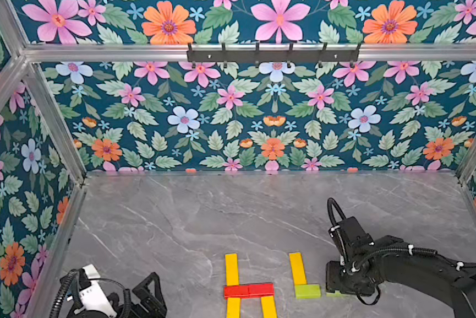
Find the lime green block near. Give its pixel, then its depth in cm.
(302, 292), 97.0 cm
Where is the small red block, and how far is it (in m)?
(256, 289), 0.979 m
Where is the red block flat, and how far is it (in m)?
(230, 291), 0.970 m
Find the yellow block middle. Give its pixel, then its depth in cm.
(299, 273), 100.1 cm
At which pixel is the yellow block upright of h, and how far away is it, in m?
(231, 261), 1.023 m
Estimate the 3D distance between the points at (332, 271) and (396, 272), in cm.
24.0
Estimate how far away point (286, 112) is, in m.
1.10
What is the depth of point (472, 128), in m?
1.14
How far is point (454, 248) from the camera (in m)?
1.06
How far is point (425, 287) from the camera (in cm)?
60.3
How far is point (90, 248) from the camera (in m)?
1.07
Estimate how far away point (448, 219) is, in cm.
112.2
